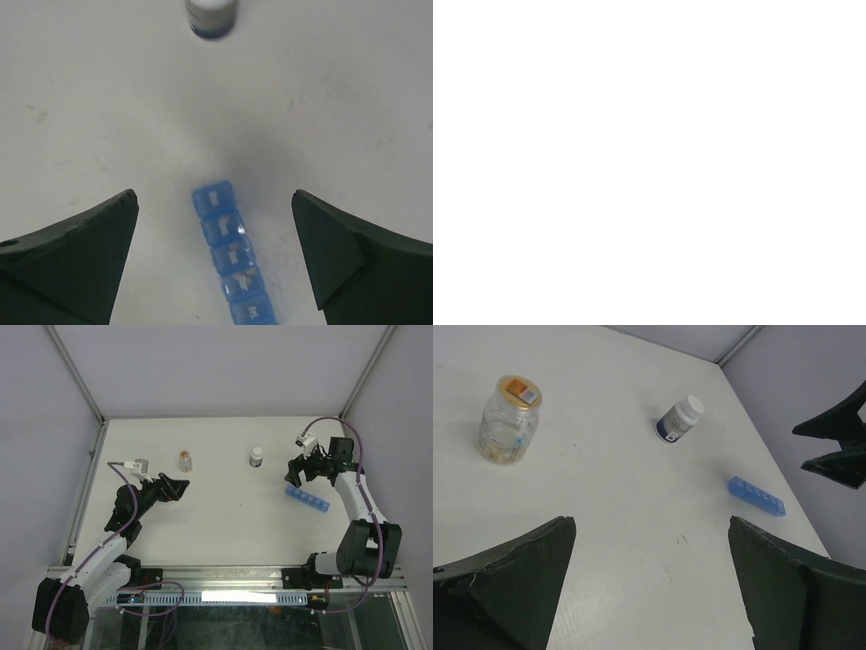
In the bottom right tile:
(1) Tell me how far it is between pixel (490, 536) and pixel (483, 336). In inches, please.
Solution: Somewhere around 11.3 in.
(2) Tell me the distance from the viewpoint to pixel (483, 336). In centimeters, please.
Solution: I'd say 36.3 cm.
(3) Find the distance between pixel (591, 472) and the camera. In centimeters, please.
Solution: That's 36.7 cm.
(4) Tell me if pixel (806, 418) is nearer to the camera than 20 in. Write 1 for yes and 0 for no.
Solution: 0
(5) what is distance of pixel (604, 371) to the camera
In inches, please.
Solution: I'd estimate 19.1 in.
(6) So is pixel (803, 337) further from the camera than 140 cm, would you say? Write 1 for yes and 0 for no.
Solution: 0
